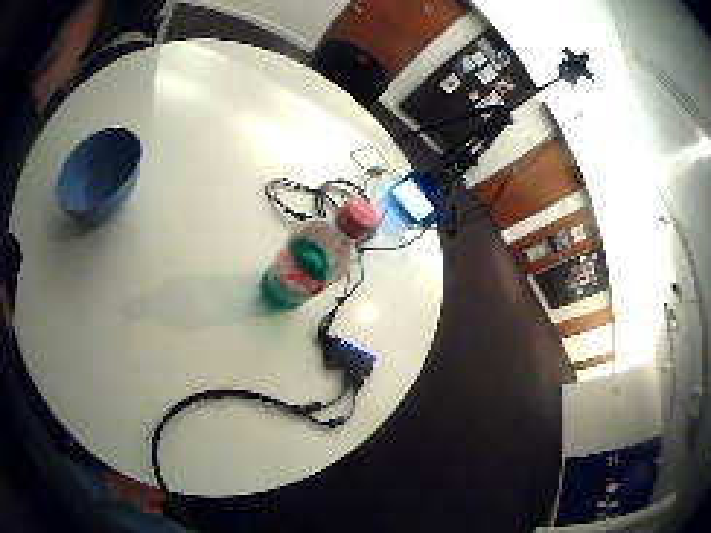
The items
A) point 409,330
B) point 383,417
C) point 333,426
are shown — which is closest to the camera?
point 333,426

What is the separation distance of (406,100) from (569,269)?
3902 millimetres

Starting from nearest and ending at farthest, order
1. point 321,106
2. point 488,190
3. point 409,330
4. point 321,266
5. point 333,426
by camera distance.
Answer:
point 321,266
point 333,426
point 409,330
point 321,106
point 488,190

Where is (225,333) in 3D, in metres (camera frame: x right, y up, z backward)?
(-0.182, -0.092, -0.277)

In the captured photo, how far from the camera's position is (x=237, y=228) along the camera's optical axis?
1.122 ft

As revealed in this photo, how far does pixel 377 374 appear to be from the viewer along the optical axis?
1.312ft

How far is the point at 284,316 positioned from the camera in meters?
0.339

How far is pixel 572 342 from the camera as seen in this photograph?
2.705 meters

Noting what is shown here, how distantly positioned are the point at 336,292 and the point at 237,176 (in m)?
0.292

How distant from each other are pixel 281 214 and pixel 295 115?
351 mm

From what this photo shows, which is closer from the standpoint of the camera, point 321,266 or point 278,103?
point 321,266

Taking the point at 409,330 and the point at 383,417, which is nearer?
the point at 383,417

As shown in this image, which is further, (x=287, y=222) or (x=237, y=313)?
(x=287, y=222)

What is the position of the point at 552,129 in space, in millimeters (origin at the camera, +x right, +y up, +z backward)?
(2789, 2033, -2045)

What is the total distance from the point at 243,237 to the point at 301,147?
29.8 centimetres

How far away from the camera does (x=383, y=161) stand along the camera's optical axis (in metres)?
0.724

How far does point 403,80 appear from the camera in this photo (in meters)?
2.646

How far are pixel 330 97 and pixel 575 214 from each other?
3.750m

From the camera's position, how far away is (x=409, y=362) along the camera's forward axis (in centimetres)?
45.9

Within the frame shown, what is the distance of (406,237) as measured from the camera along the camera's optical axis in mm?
642

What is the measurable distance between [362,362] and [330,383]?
6.6 centimetres

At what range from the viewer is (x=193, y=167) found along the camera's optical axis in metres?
0.319

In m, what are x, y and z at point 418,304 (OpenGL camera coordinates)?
(0.164, -0.101, -0.559)
